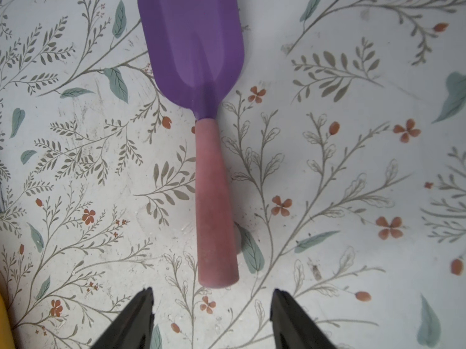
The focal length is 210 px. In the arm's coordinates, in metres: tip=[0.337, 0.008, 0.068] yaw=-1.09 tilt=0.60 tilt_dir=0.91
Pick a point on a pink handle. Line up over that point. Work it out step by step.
Pink handle: at (216, 247)
Where the gripper would land: (230, 279)
Gap right in the image ≈ -0.008 m
Gap up in the image ≈ 0.018 m
Image right, in the arm's axes = (cos(yaw), sin(yaw)) = (cos(-1.09), sin(-1.09)) = (0.462, -0.887)
Image up, in the arm's axes = (-sin(yaw), cos(yaw)) = (0.887, 0.462)
Move = gap right · image right + gap up · image up = -0.008 · (0.462, -0.887) + 0.018 · (0.887, 0.462) = (0.012, 0.015) m
Goal = tip + move = (0.337, 0.008) + (0.012, 0.015) = (0.349, 0.023) m
Distance to move = √(0.012² + 0.015²) = 0.019 m
Lined up before moving (within 0.02 m)? 0.019 < 0.02, so yes
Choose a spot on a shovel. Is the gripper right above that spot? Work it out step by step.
Shovel: at (193, 34)
Where the gripper would land: (230, 279)
Gap right in the image ≈ -0.029 m
Gap up in the image ≈ 0.156 m
Image right, in the arm's axes = (cos(yaw), sin(yaw)) = (cos(-1.09), sin(-1.09)) = (0.462, -0.887)
Image up, in the arm's axes = (-sin(yaw), cos(yaw)) = (0.887, 0.462)
Move = gap right · image right + gap up · image up = -0.029 · (0.462, -0.887) + 0.156 · (0.887, 0.462) = (0.125, 0.098) m
Goal = tip + move = (0.337, 0.008) + (0.125, 0.098) = (0.462, 0.106) m
Distance to move = √(0.125² + 0.098²) = 0.159 m
Lined up (within 0.02 m)? 0.159 ≥ 0.02, so no
